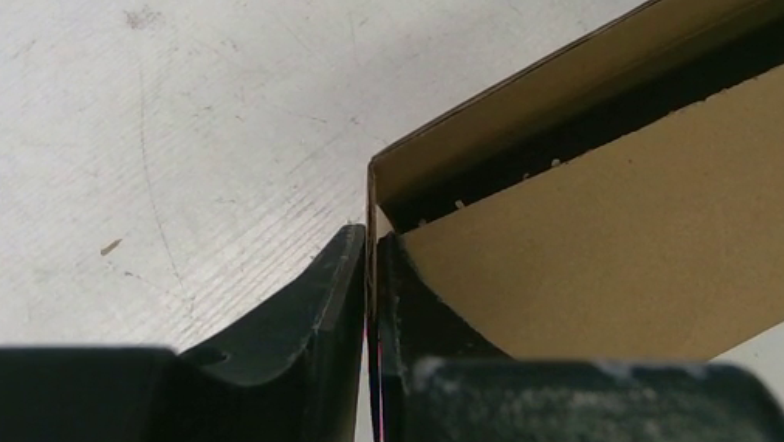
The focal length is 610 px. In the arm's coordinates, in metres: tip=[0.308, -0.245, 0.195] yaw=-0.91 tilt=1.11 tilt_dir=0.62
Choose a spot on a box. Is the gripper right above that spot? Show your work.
Box: pixel (671, 183)
Spot straight below the gripper: (359, 280)
Error right in the picture ≈ 0.069 m
Error up in the picture ≈ 0.014 m
Picture right, in the arm's axes = (cos(yaw), sin(yaw)) = (cos(-0.91), sin(-0.91)) = (0.614, -0.790)
Picture up, in the arm's axes = (-sin(yaw), cos(yaw)) = (0.790, 0.614)
Move = error right × picture right + error up × picture up = 0.069 × (0.614, -0.790) + 0.014 × (0.790, 0.614) = (0.053, -0.046) m
Target = tip + move = (0.308, -0.245) + (0.053, -0.046) = (0.361, -0.291) m
Distance to move = √(0.053² + (-0.046)²) = 0.070 m
Lined up (within 0.02 m)? 0.070 ≥ 0.02, so no
